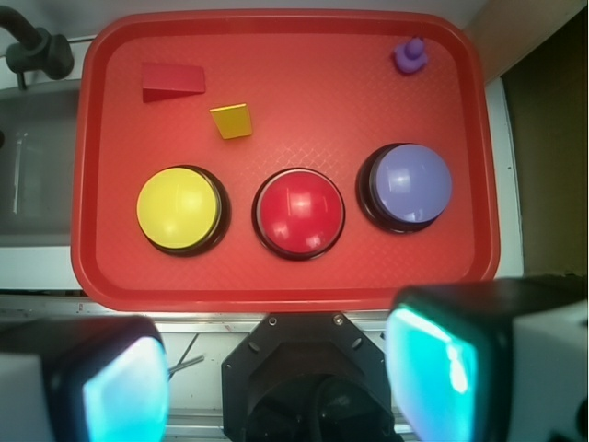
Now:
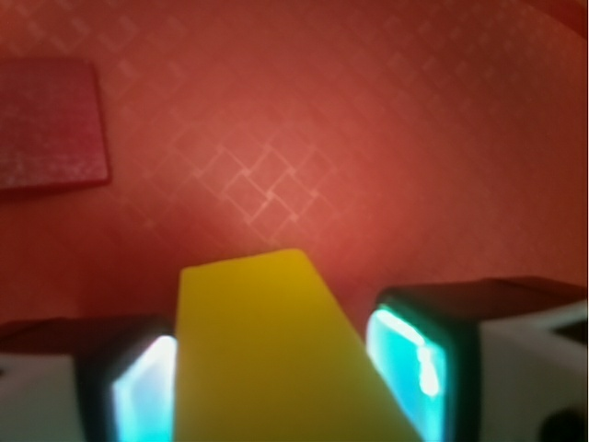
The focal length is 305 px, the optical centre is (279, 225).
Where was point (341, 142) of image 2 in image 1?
[262, 83]
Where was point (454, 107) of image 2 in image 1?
[298, 73]
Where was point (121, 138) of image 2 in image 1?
[208, 83]
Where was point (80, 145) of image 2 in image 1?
[199, 84]
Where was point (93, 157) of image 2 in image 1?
[202, 86]
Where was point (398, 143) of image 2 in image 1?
[279, 83]
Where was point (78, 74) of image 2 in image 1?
[199, 69]
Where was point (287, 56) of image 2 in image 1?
[248, 64]
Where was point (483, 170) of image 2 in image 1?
[308, 90]
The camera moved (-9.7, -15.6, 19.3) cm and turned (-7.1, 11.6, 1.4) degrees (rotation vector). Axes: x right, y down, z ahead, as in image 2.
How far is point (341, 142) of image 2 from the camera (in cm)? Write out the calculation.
In image 1: (262, 83)
Lens distortion: small
Without the rotation = (262, 83) rotated by (7.1, -11.6, -1.4) degrees = (190, 29)
Disparity in x = 190 - 341 = -151 px
Pixels from centre = 190 - 279 = -89 px
Depth = (focal length · move right - pixels from centre · move ahead) / disparity = (305 · (-9.7) - (-89) · 19.3) / (-151) = (-2958.5 - (-1717.7)) / (-151) = -1240.8 / (-151) = 8.2 cm
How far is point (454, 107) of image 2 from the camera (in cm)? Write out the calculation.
In image 1: (298, 73)
Lens distortion: too large to triangulate
Depth by eye ≈ 8.8 cm
